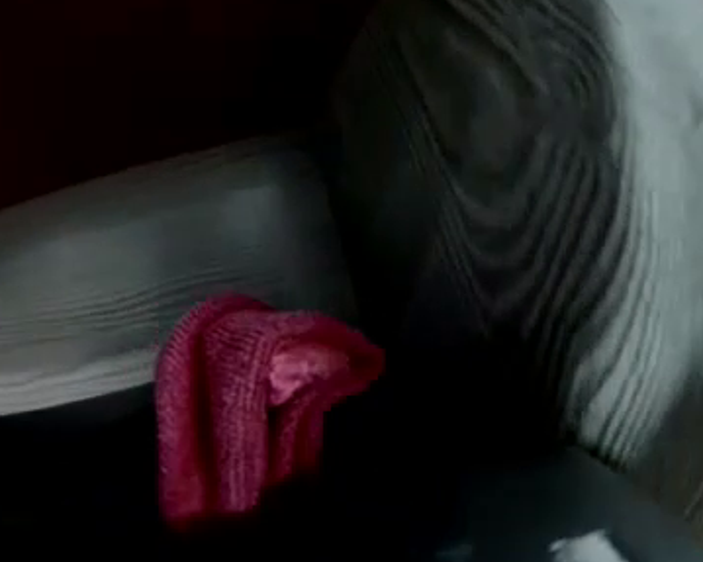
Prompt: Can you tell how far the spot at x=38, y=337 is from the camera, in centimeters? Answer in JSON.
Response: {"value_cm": 8.9}

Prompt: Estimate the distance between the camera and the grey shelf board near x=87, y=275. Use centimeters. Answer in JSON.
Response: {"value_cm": 9.7}

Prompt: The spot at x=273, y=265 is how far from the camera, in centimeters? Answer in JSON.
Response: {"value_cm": 12.7}

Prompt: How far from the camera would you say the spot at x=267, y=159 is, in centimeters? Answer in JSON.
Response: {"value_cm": 12.3}

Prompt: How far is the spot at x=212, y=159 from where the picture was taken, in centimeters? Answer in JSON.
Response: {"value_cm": 11.4}

